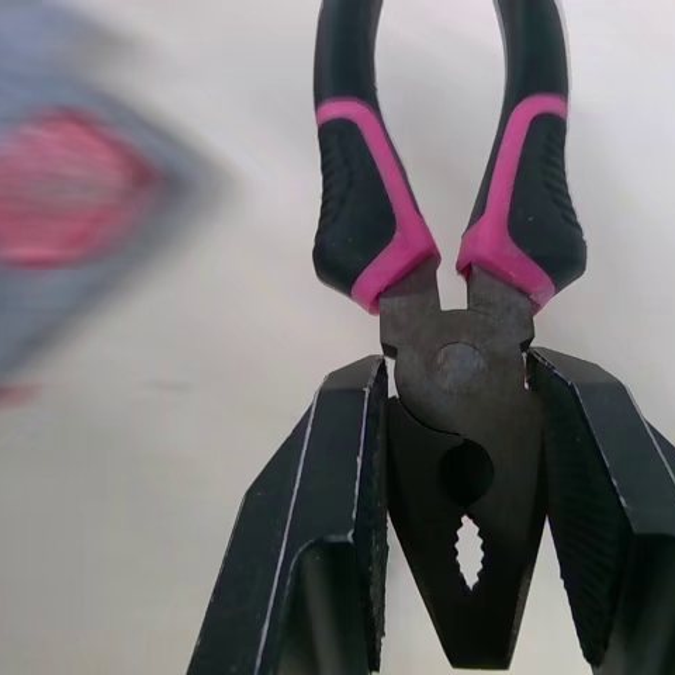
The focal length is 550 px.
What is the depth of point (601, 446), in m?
0.065
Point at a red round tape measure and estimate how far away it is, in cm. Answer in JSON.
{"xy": [56, 193], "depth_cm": 20.0}
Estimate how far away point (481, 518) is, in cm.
8.2
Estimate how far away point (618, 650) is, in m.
0.064
